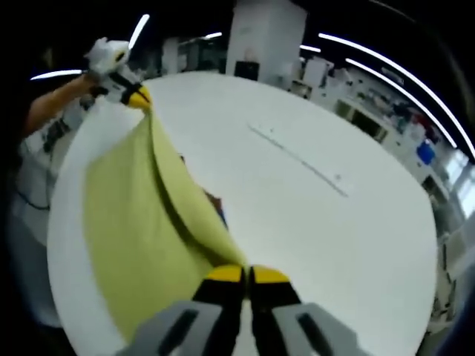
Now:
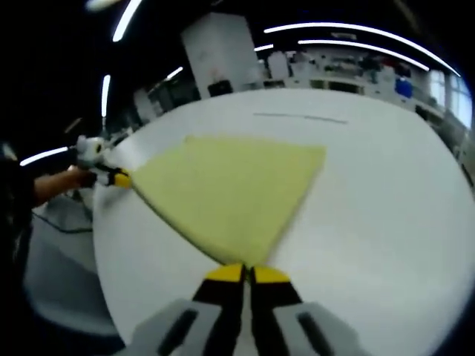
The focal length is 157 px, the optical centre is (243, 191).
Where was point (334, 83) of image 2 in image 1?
[360, 114]
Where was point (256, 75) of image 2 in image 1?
[289, 70]
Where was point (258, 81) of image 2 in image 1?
[288, 77]
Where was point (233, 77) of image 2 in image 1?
[265, 63]
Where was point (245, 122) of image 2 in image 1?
[230, 141]
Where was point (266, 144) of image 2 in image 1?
[222, 211]
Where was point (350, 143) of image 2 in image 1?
[328, 254]
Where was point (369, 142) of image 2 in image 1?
[353, 259]
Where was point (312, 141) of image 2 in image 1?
[284, 230]
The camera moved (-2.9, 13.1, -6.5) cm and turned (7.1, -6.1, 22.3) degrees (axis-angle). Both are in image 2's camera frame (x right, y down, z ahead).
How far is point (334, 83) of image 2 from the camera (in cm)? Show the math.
Match in image 1: (360, 114)
Lens distortion: too large to triangulate
Depth by eye ≈ 181.7 cm
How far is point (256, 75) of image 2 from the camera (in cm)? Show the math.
Match in image 1: (289, 70)
Lens distortion: too large to triangulate
Depth by eye ≈ 207.3 cm
